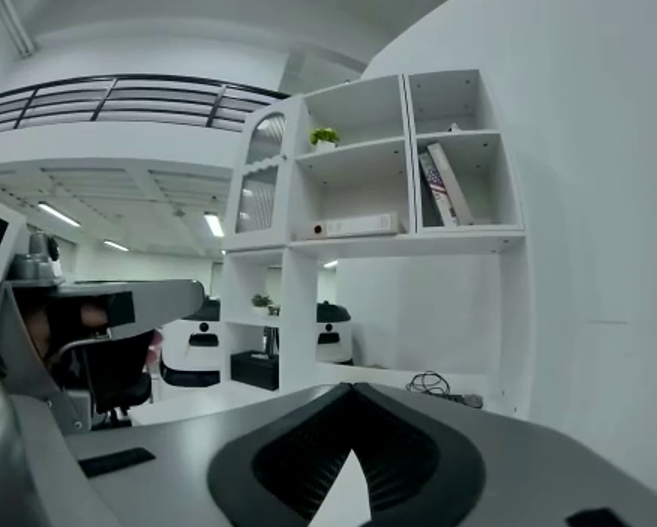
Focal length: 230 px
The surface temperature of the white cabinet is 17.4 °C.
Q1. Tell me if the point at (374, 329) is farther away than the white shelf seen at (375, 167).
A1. yes

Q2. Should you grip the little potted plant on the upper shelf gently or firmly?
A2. Gently

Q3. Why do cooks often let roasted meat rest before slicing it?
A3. Resting helps the meat hold on to its juices when it is cut.

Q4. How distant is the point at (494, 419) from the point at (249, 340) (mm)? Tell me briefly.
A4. A string stretched from the point at (249, 340) to the point at (494, 419) would measure 948mm.

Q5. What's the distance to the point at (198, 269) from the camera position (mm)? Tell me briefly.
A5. In camera coordinates, the point at (198, 269) has a depth of 4920mm.

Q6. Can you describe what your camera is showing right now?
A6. A white room with a tall white shelving unit holding a few books, a binder and small plants, with a railed balcony on the upper left and part of a gripper at the bottom.

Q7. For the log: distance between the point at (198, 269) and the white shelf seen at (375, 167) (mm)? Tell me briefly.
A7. The distance from the point at (198, 269) to the white shelf seen at (375, 167) is 5221mm.

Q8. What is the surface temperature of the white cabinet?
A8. 17.4 °C

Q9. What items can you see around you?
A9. White shelves, green plants, books, a binder, a black cable, a balcony railing, ceiling lights

